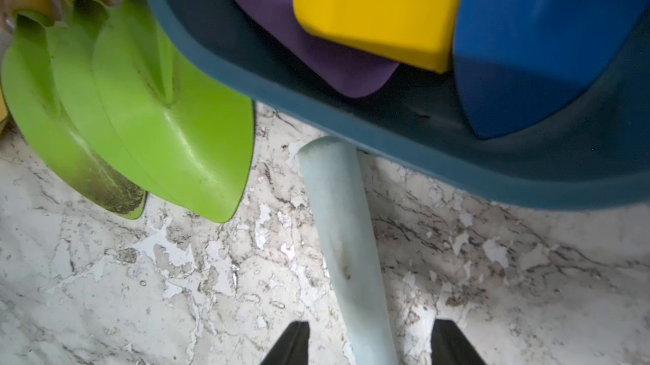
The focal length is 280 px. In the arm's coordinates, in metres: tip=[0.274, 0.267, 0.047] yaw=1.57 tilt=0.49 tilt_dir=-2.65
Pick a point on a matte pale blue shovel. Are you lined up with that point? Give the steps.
Matte pale blue shovel: at (348, 274)
Spot straight below the gripper: (377, 310)
Error right in the image: about -0.011 m
Error up in the image: about 0.014 m
Image right, in the arm's axes = (cos(yaw), sin(yaw)) = (cos(1.57), sin(1.57)) = (0.001, 1.000)
Image up, in the arm's axes = (-sin(yaw), cos(yaw)) = (-1.000, 0.001)
Move = error right * image right + error up * image up = -0.011 * (0.001, 1.000) + 0.014 * (-1.000, 0.001) = (-0.014, -0.011) m
Goal = tip + move = (0.274, 0.267) + (-0.014, -0.011) = (0.260, 0.256) m
Length of the move = sqrt((-0.014)^2 + (-0.011)^2) = 0.018 m
Lined up (within 0.02 m)? 0.018 < 0.02, so yes
